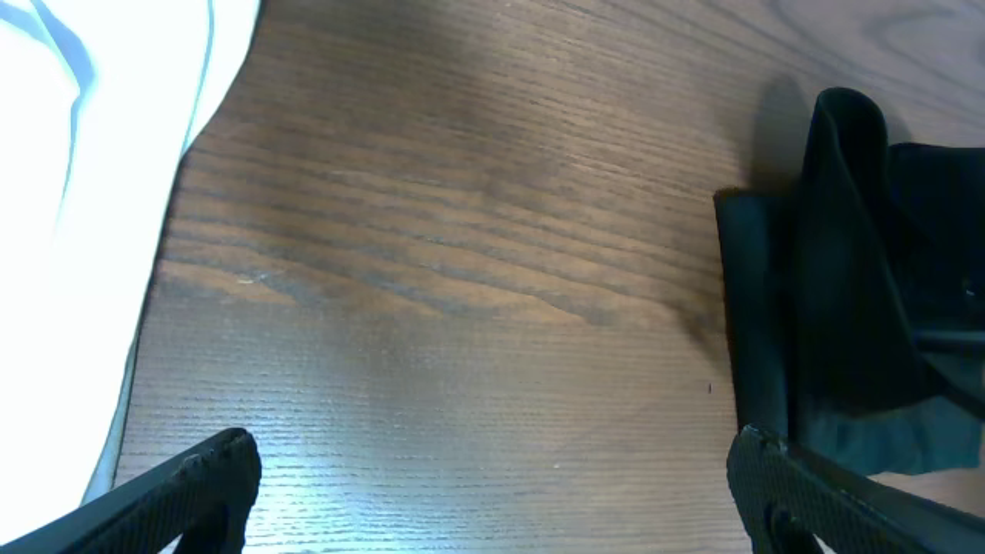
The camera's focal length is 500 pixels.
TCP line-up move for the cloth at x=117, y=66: left: 0.154 m, then up: 0.061 m
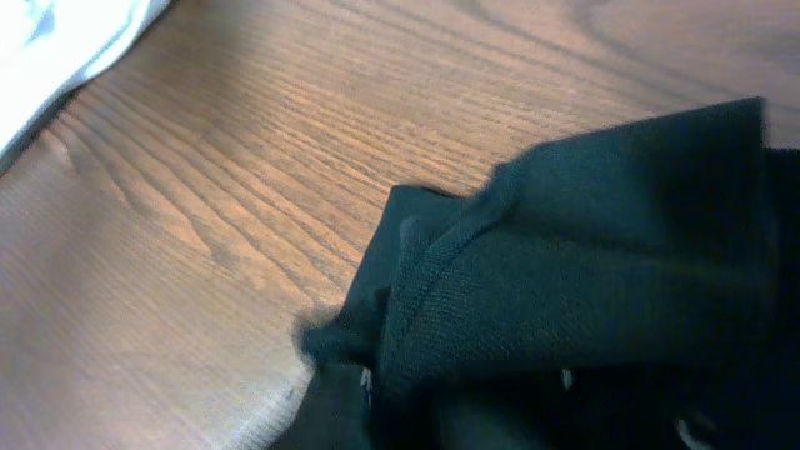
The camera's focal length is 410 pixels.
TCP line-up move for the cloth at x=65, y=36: left: 0.274 m, then up: 0.074 m
